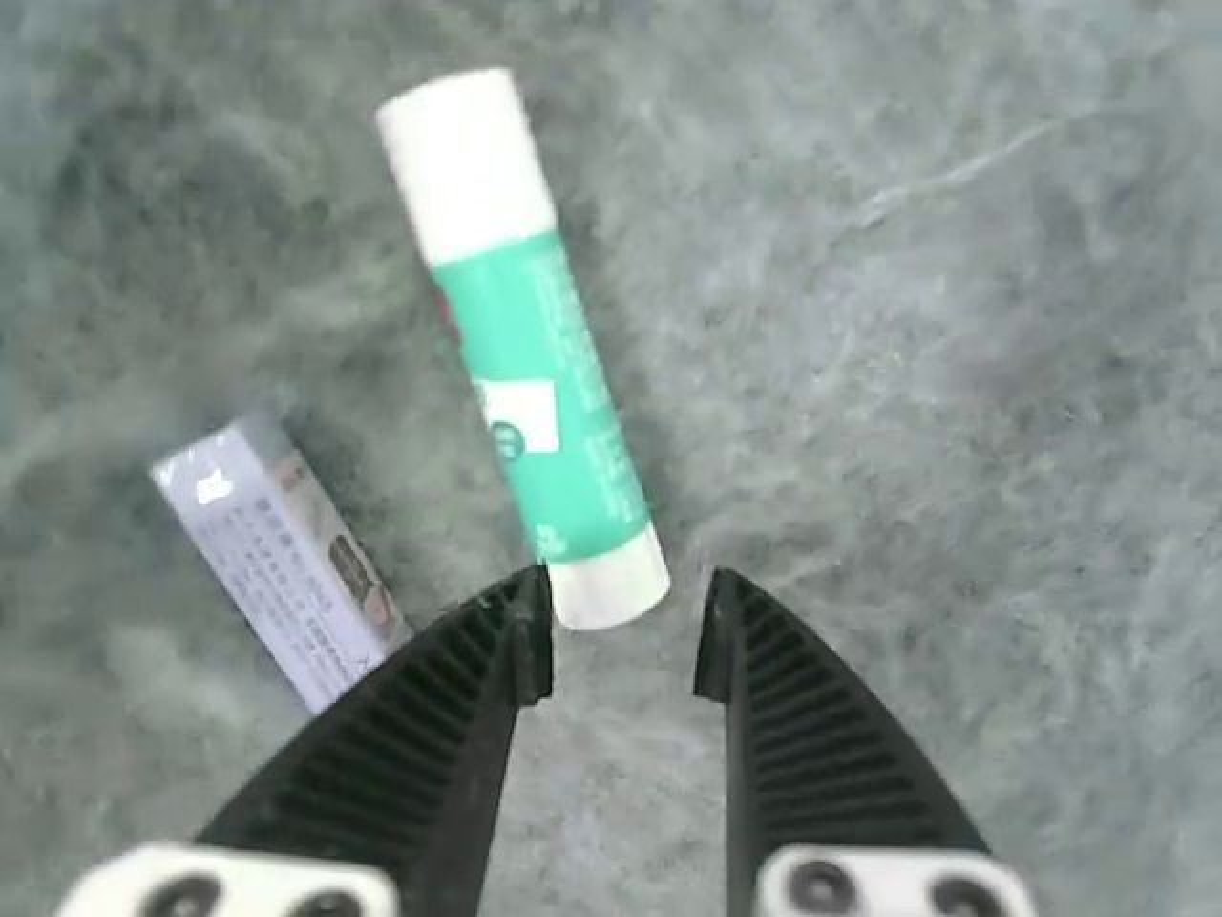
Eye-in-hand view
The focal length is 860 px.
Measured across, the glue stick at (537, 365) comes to 1.9 centimetres.
